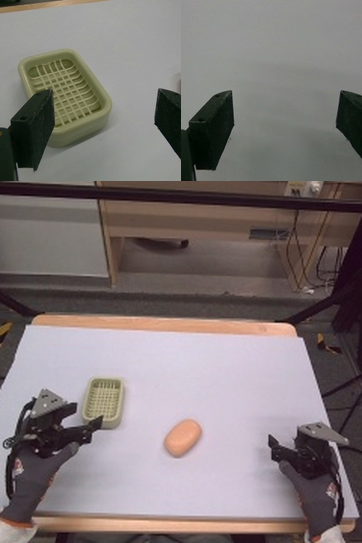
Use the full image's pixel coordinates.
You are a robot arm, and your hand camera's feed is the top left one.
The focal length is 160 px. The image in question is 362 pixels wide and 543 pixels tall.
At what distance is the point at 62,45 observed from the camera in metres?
0.30

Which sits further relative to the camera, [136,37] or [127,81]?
[136,37]

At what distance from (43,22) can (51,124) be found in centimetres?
30.6

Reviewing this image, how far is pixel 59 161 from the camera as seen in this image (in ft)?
0.57

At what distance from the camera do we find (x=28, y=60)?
21.8 centimetres

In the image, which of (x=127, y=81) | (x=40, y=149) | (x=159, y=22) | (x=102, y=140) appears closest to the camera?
(x=40, y=149)

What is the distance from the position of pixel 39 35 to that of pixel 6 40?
6.0 cm

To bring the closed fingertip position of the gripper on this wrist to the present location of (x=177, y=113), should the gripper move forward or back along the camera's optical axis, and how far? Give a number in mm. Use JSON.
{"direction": "back", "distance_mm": 33}

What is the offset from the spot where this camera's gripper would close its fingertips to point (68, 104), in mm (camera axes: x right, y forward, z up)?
(-36, 91, -10)

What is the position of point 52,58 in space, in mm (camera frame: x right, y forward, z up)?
(-55, 235, 46)

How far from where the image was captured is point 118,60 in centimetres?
28.9

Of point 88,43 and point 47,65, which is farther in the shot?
point 88,43

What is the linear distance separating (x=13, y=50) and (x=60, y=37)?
8.9cm

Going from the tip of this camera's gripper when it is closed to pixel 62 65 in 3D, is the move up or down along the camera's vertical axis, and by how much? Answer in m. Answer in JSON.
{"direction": "up", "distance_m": 0.045}

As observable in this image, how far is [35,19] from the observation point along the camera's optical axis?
34.6cm

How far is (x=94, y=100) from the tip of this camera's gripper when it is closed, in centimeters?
9.6

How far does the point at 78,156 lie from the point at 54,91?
0.278ft

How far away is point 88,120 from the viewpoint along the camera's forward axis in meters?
0.17

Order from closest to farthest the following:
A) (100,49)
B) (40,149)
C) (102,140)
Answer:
(40,149) < (102,140) < (100,49)

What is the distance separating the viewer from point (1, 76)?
0.776 ft

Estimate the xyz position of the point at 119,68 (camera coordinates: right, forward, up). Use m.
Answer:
(0.049, 0.276, 0.037)

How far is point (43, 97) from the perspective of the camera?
0.09 m

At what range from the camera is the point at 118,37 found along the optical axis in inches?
13.12

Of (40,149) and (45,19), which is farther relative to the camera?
(45,19)

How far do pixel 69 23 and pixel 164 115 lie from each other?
0.31m

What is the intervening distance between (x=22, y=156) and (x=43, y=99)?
29 millimetres

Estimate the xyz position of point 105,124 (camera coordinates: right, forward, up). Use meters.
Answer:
(0.019, 0.201, -0.041)
